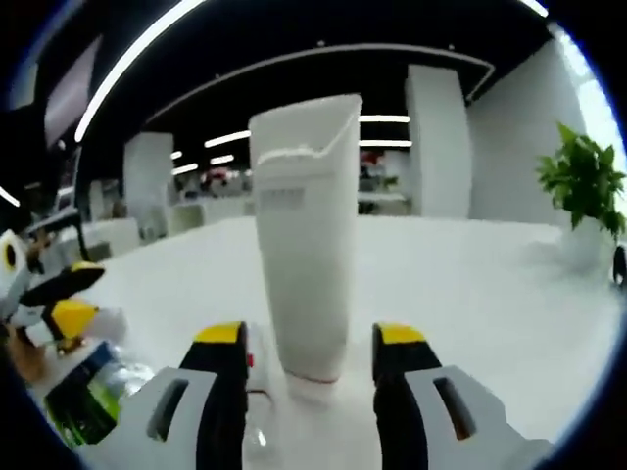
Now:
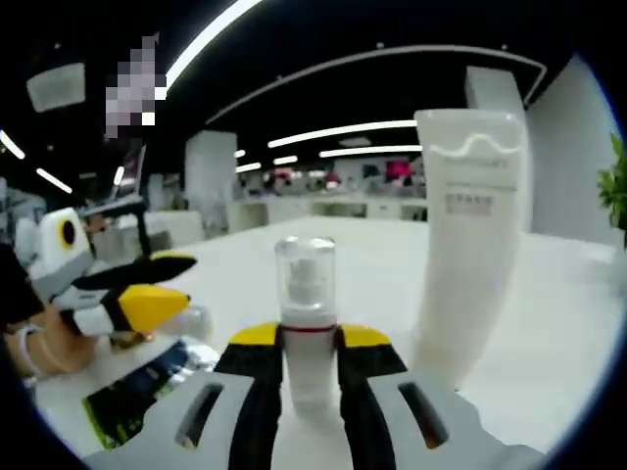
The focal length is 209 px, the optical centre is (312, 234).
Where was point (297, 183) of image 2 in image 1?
[233, 183]
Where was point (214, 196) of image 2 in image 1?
[151, 200]
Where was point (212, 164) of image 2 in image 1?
[149, 167]
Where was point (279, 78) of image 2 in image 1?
[217, 77]
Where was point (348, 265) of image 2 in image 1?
[257, 264]
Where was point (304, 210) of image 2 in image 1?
[239, 210]
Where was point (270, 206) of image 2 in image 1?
[206, 207]
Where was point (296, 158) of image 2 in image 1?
[232, 157]
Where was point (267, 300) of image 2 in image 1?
[177, 302]
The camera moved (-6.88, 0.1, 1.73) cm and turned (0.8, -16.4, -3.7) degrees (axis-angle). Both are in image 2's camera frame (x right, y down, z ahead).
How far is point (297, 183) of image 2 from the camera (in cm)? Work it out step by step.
Match in image 1: (233, 183)
Lens distortion: small
Without the rotation = (233, 183) rotated by (-0.8, 16.4, 3.7) degrees = (299, 186)
Shift in y = 186 - 183 = 3 px, too small to triangulate
Estimated depth ~ 452.2 cm
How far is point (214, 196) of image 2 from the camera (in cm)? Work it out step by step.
Match in image 1: (151, 200)
Lens distortion: too large to triangulate
Estimated depth ~ 396.9 cm
